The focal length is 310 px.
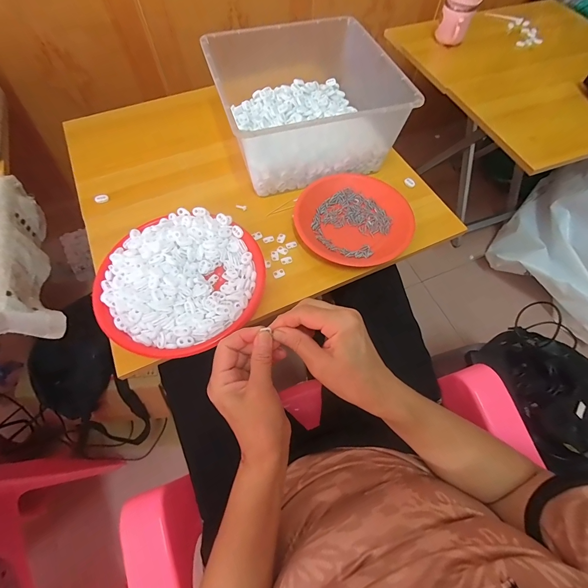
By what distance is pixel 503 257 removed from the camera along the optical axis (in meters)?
0.952

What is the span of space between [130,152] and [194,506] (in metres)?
0.605

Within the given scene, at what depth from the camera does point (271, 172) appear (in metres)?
0.522

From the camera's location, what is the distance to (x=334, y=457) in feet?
1.230

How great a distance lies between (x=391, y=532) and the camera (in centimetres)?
27.5

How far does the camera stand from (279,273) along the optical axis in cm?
48.5

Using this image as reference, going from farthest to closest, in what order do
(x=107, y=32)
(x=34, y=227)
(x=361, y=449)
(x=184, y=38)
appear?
(x=184, y=38), (x=107, y=32), (x=34, y=227), (x=361, y=449)

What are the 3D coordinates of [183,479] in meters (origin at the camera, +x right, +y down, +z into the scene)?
(-0.152, 0.256, 0.423)

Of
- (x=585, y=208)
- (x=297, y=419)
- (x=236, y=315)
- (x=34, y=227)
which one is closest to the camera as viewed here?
(x=236, y=315)

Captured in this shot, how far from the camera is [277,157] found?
0.535 metres

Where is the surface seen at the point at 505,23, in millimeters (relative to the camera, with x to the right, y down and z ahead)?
(572, -730, 832)

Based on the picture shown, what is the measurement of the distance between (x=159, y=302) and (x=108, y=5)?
70.7cm

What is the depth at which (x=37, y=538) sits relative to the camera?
2.137ft

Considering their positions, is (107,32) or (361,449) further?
(107,32)

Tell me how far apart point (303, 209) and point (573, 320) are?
2.970ft

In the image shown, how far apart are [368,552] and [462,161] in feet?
3.480

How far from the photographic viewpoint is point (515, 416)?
0.393 meters

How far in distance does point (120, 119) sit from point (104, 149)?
0.265 ft

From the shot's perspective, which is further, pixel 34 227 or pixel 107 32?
pixel 107 32

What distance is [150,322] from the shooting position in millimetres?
415

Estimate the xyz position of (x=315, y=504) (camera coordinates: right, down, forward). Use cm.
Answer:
(2.3, 22.8, 33.3)

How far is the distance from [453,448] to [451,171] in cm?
101.5

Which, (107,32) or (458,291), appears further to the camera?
(458,291)
